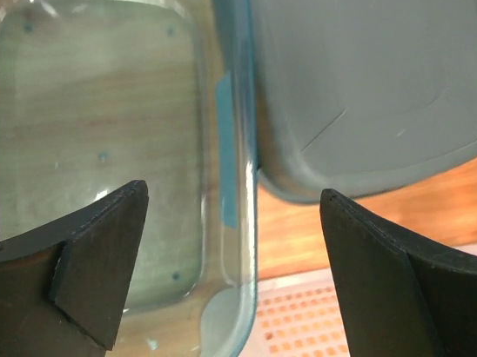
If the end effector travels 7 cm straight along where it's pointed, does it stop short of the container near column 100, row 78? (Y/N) Y
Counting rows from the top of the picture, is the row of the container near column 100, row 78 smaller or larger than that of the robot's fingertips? The row number is smaller for the container near column 100, row 78.
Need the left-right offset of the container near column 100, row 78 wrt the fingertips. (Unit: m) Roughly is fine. Approximately 0.13 m to the left.
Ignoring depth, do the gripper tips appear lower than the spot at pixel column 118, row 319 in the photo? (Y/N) N.
